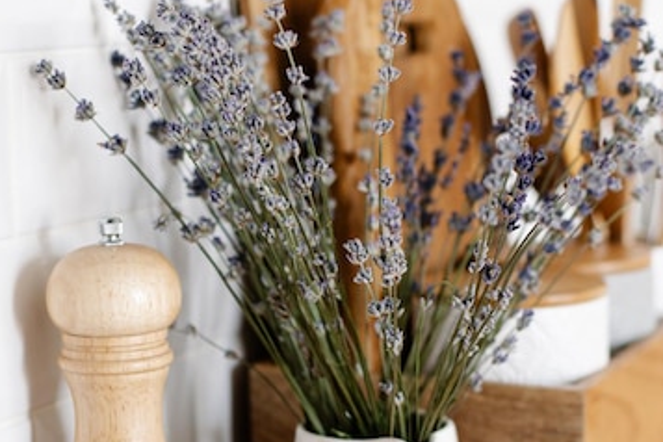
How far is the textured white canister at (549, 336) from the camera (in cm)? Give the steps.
Endpoints: (595, 273), (513, 384)
True size ~ 10.0 cm
Size in the image = sqrt((595 - 513)**2 + (384 - 273)**2) = 138 px
Focal length ~ 1600 px
Depth = focal length * true size / size in the image = 1600 * 10.0 / 138 = 115.9 cm
